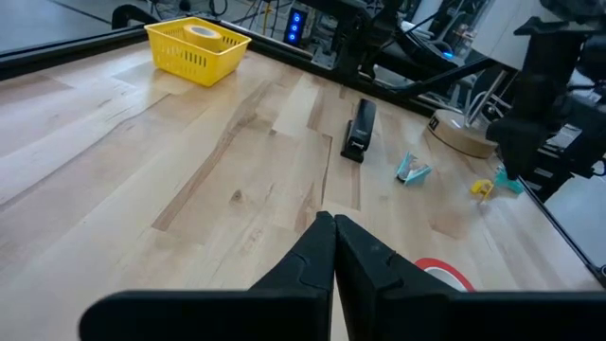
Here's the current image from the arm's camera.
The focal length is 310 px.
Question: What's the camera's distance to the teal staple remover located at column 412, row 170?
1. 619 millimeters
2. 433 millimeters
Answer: 2

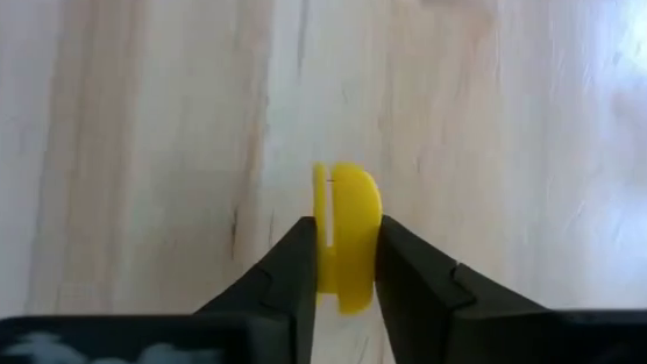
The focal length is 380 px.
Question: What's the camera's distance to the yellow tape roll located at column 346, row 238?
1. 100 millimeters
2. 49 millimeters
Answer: 1

